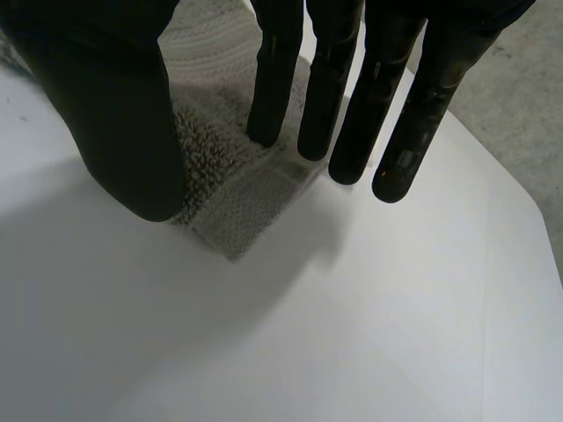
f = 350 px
The spot at pixel column 494, row 85 appears at a camera distance of 54.4 centimetres.
From the viewpoint of this photo, the spot at pixel column 545, row 141 is 54.1 centimetres away.
The range from the camera to the spot at pixel column 471, row 89 is 56.1 centimetres.
